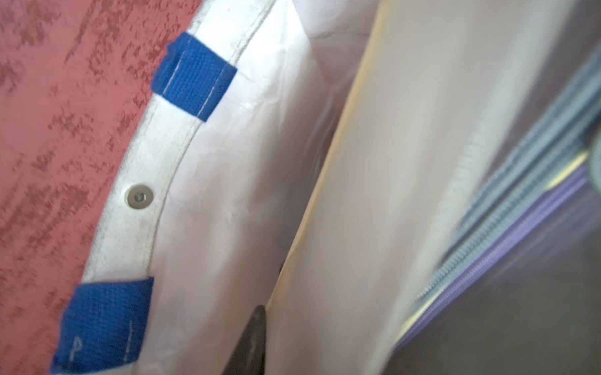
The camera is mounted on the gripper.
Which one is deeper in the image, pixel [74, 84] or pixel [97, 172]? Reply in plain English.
Comparing pixel [97, 172] with pixel [74, 84], the object at greater depth is pixel [97, 172].
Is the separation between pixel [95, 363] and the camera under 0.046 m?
nope
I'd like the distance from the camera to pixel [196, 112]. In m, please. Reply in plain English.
The camera is separated from pixel [196, 112] by 0.14 m.
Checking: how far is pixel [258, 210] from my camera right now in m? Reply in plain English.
Pixel [258, 210] has a depth from the camera of 0.21 m.
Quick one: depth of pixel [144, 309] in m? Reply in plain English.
Pixel [144, 309] appears at a camera distance of 0.12 m.
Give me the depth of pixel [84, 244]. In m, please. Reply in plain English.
From the viewpoint of this photo, pixel [84, 244] is 0.26 m away.
